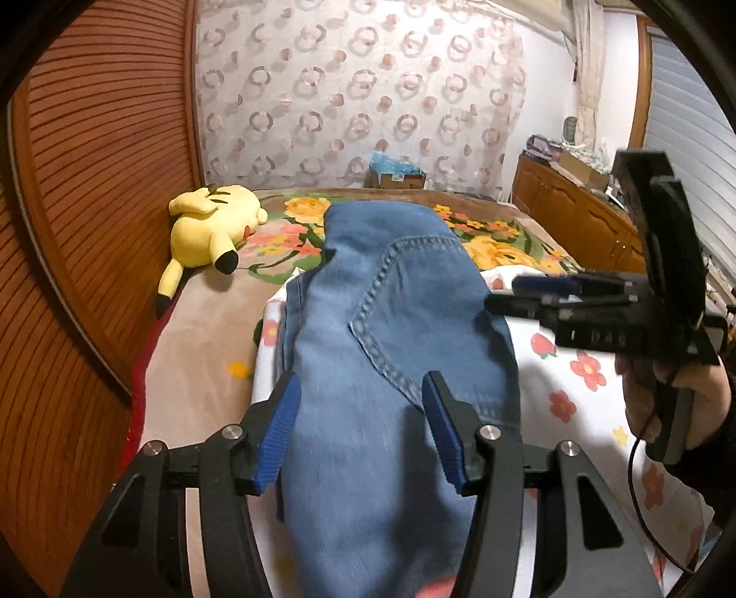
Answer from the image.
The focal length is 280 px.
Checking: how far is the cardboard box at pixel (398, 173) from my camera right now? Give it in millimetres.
Roughly 1672 millimetres.
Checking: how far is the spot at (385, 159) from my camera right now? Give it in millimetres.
Roughly 1746 millimetres.
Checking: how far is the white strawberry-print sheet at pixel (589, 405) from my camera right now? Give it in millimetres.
Roughly 204 millimetres.
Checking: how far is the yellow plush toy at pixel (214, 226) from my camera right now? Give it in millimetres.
Roughly 648 millimetres.
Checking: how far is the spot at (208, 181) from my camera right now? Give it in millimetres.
Roughly 1668 millimetres.
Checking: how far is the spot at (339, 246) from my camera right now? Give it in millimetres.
Roughly 201 millimetres.
